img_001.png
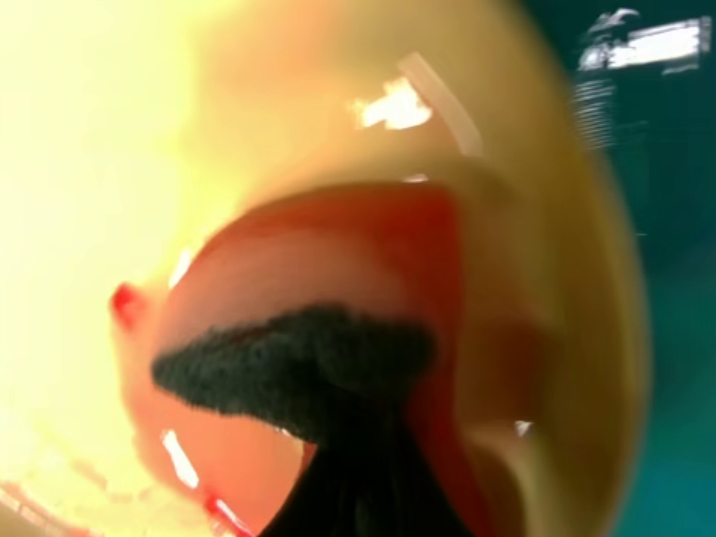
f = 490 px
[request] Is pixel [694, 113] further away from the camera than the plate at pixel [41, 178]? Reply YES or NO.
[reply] NO
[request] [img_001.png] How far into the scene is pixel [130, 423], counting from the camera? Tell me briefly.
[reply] Looks like 120 mm.
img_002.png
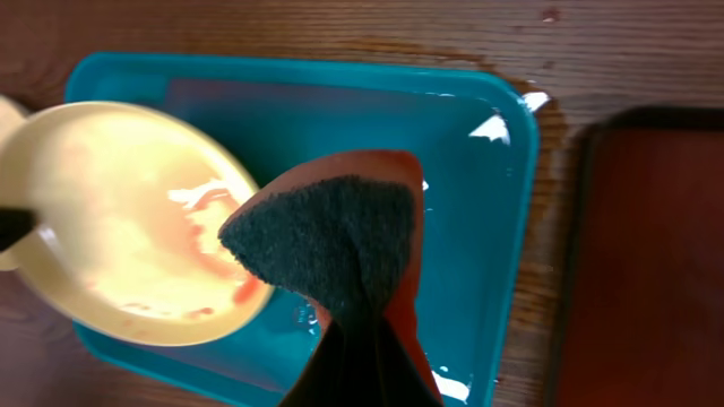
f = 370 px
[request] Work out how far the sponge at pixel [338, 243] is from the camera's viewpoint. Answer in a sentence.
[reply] The sponge at pixel [338, 243] sits about 93 mm away.
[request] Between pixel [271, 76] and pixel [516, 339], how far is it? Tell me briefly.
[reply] Straight line: 276 mm.
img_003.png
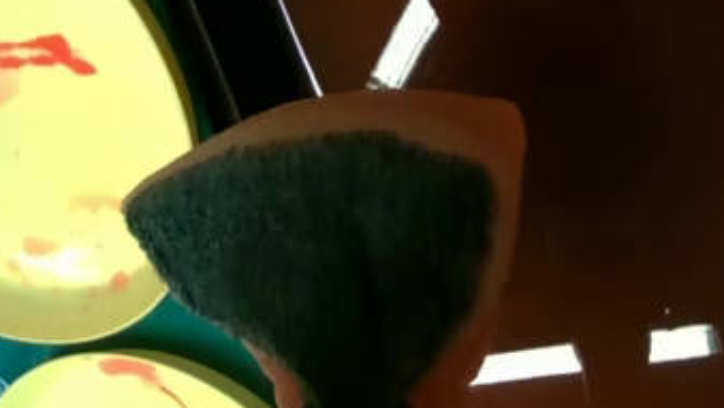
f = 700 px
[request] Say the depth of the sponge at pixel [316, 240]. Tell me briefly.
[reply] 88 mm or so.
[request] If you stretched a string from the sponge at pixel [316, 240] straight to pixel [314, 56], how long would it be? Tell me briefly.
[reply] Roughly 146 mm.
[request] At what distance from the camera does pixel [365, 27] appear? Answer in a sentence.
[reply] I'd estimate 217 mm.
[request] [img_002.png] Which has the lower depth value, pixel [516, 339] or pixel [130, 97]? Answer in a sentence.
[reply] That would be pixel [516, 339].
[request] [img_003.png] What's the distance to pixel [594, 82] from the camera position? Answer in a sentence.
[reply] Its depth is about 208 mm.
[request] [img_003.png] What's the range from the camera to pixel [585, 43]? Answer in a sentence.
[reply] It's 204 mm away.
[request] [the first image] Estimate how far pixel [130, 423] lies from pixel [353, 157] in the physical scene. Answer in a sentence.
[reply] I'd say 86 mm.
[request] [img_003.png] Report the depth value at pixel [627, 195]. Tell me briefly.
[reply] Estimated at 219 mm.
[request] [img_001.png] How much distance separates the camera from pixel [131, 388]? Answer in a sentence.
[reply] The camera is 116 mm from pixel [131, 388].
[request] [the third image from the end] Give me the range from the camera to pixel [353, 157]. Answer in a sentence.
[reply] The camera is 88 mm from pixel [353, 157].
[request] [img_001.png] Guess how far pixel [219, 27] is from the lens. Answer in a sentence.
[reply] Pixel [219, 27] sits about 83 mm away.
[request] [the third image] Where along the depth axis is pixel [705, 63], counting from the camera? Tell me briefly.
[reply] Close to 198 mm.
